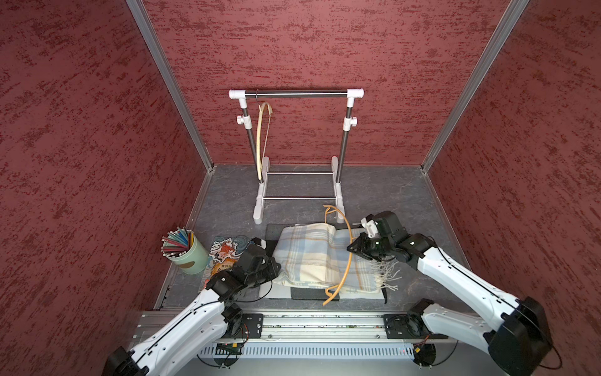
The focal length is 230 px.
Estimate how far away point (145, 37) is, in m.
0.769
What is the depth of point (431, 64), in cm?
86.3
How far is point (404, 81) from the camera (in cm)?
91.1
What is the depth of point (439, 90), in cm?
94.4
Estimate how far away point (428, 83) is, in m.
0.922
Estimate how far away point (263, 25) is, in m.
0.758
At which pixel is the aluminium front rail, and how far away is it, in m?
(281, 327), 0.768 m
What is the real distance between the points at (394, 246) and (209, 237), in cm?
74.2
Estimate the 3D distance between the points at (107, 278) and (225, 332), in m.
0.364
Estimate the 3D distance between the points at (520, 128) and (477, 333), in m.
0.637
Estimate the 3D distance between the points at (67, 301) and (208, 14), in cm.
89.2
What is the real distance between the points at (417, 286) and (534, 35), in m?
0.882
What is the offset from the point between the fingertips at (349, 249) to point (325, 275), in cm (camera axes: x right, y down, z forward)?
-8.6, 8.3, -1.5
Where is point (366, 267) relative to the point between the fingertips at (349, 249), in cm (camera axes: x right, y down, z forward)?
7.6, 8.2, 5.9
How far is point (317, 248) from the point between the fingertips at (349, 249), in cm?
13.2
